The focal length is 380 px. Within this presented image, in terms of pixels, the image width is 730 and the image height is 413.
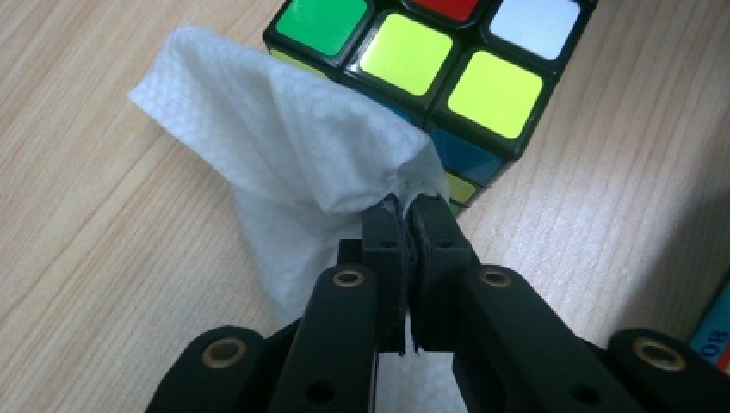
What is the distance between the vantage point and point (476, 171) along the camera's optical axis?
7.7cm

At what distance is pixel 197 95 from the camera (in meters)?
0.095

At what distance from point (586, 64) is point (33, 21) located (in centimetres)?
20.7

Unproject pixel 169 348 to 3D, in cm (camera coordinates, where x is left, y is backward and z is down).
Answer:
(6.1, -11.5, 4.4)

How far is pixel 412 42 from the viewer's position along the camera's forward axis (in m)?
0.068

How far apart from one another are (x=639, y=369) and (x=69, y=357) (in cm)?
14.6

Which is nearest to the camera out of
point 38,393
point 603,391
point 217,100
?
point 603,391

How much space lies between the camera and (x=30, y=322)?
11.8cm

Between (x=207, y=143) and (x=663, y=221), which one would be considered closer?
(x=207, y=143)

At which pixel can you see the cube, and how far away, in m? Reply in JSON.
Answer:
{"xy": [431, 59], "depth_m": 0.068}

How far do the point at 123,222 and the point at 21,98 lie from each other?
6.4cm

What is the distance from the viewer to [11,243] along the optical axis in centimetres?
12.4

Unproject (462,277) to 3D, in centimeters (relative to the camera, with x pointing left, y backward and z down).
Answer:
(-1.6, -6.0, 1.1)

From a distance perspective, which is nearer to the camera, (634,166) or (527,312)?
(527,312)

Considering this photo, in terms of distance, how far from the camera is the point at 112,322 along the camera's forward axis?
0.117 metres

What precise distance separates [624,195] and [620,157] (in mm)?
13

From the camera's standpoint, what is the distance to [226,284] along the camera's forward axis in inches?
4.67

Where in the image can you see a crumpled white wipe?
(293, 155)

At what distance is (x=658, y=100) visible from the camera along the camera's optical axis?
12.9 centimetres
